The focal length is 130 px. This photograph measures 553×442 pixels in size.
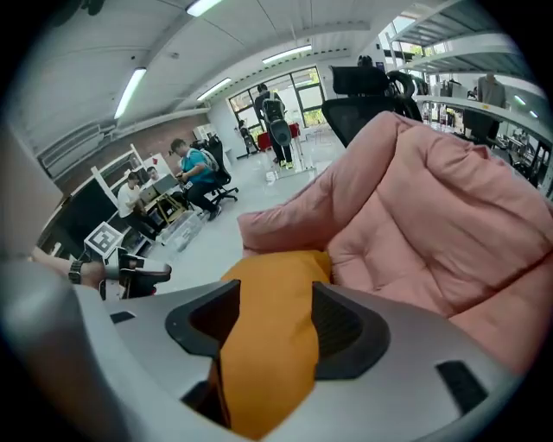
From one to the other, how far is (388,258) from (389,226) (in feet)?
0.252

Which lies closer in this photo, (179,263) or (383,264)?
(383,264)

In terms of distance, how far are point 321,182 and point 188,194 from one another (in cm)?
190.2

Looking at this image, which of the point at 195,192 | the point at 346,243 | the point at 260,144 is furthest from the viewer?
the point at 260,144

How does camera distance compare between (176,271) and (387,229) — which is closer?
(387,229)

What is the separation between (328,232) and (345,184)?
190 millimetres

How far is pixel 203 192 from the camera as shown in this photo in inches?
69.58

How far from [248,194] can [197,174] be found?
89.1cm

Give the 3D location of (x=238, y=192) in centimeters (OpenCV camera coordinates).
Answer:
(-72.5, -50.5, 243.4)

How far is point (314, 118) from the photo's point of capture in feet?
13.233

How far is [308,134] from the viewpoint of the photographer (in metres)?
4.148

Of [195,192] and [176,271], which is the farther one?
[195,192]

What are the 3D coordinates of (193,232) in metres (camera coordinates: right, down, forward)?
(-1.215, 0.199, 1.707)

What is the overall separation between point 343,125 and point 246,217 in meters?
0.598

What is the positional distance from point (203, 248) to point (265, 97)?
98.94 inches

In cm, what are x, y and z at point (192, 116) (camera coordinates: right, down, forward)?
(-318.8, -390.5, 365.0)

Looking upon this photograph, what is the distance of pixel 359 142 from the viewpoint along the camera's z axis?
32.1 centimetres

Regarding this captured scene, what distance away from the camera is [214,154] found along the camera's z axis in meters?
1.868

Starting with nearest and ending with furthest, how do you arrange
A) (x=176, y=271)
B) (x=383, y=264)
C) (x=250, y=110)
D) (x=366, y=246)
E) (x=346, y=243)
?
1. (x=383, y=264)
2. (x=366, y=246)
3. (x=346, y=243)
4. (x=176, y=271)
5. (x=250, y=110)

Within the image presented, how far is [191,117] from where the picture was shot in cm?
363.2

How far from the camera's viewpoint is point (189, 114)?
132.92 inches

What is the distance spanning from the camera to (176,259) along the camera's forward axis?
4.959 ft

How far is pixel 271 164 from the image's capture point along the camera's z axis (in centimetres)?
318.9
